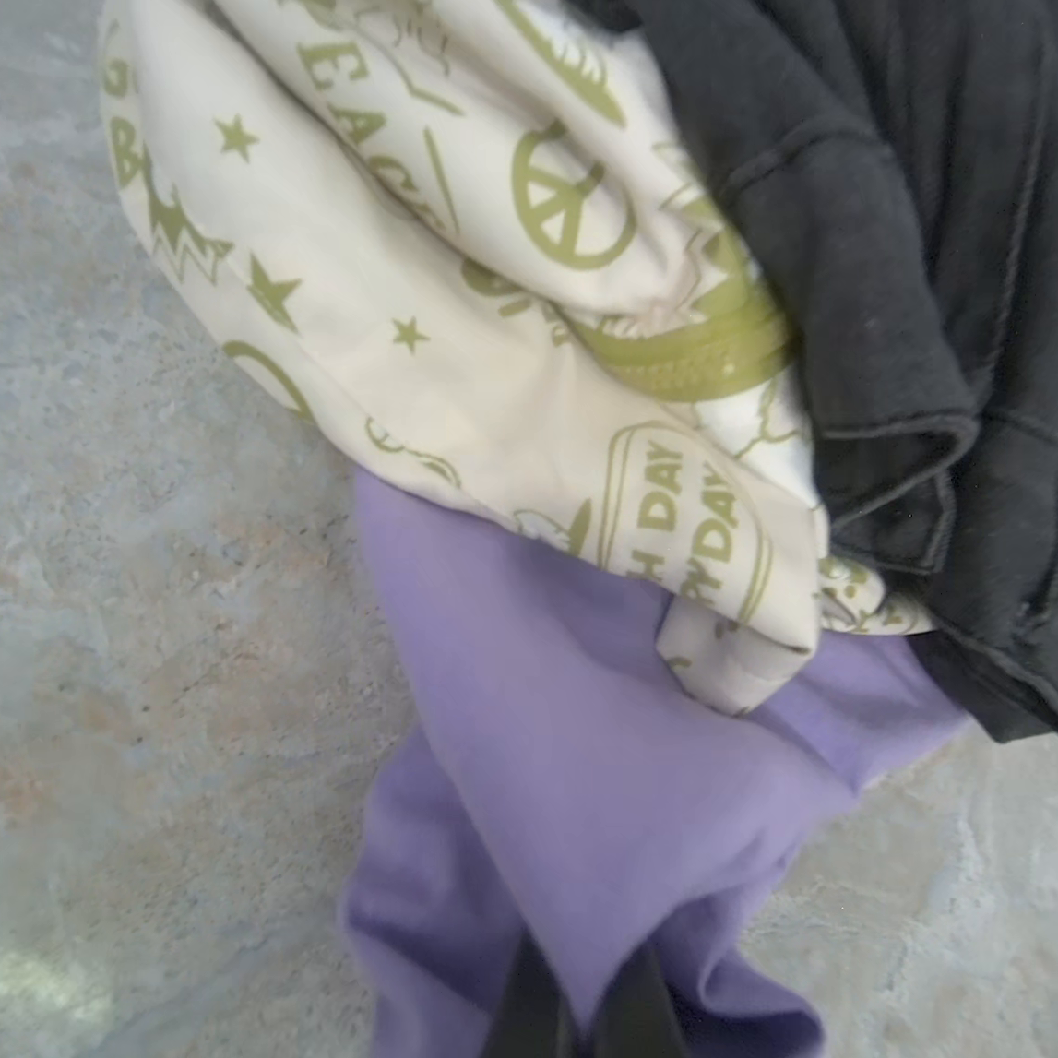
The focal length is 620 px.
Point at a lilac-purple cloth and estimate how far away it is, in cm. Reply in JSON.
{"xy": [602, 838], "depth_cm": 9.9}
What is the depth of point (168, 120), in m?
0.112
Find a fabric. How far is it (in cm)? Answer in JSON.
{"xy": [467, 265], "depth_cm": 13.6}
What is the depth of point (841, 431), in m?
0.120
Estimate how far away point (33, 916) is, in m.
0.121
